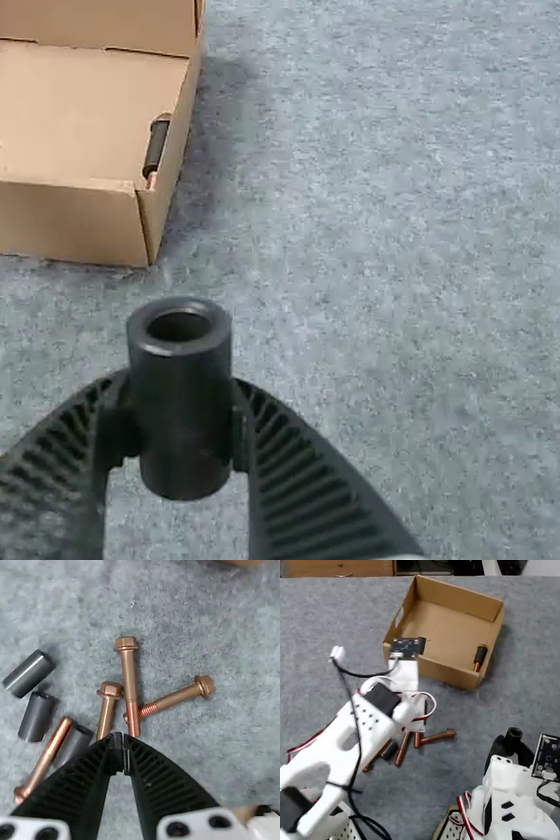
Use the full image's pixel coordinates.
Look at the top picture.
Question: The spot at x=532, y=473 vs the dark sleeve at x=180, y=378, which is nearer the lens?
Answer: the dark sleeve at x=180, y=378

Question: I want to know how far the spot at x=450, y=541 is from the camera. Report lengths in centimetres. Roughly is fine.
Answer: 29 centimeters

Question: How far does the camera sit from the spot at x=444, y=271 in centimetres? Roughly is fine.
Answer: 36 centimeters

